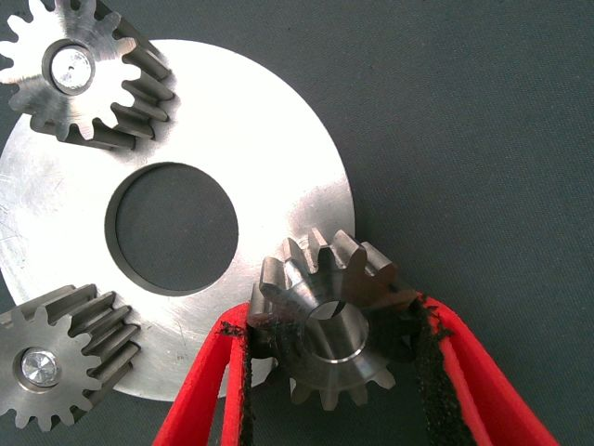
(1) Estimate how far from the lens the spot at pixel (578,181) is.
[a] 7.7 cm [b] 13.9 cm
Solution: [b]
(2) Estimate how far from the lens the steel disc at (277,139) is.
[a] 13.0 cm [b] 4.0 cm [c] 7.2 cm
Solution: [a]
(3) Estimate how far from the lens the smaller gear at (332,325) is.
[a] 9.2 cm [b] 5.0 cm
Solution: [a]
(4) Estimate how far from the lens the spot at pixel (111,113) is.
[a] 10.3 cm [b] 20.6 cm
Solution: [a]
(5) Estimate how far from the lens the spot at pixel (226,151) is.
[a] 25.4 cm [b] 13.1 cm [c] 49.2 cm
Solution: [b]
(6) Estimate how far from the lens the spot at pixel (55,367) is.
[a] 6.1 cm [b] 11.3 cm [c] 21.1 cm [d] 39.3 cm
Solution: [b]
